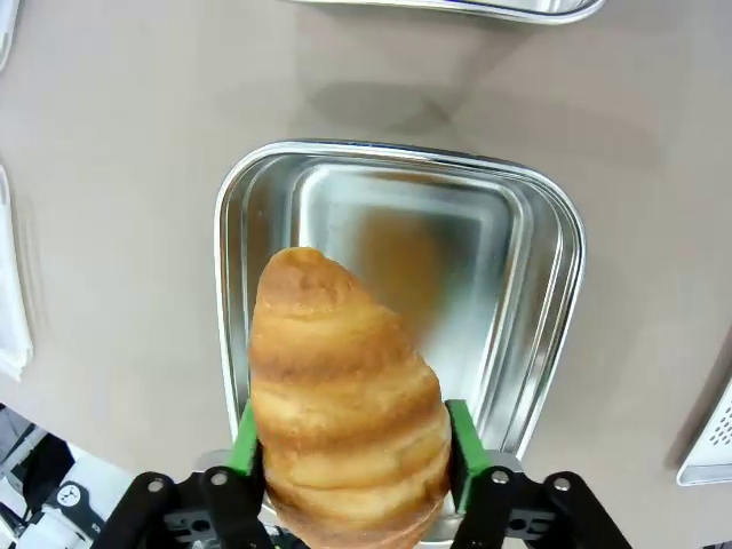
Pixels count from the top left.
Input: How distant is the croissant at (344, 395) from pixel (676, 510)?
Output: In the real scene, pixel (676, 510) and the croissant at (344, 395) are separated by 32.7 cm, point to point.
Input: Quick one: depth of the croissant at (344, 395)?
Output: The range from the camera to the croissant at (344, 395) is 9.7 cm.
Input: So how far away from us is pixel (676, 510) in this picture?
Output: From the viewpoint of this photo, pixel (676, 510) is 22.8 cm away.
Input: Estimate how far from the lens pixel (177, 170) is.
Output: Measured from the camera, pixel (177, 170) is 19.2 cm away.
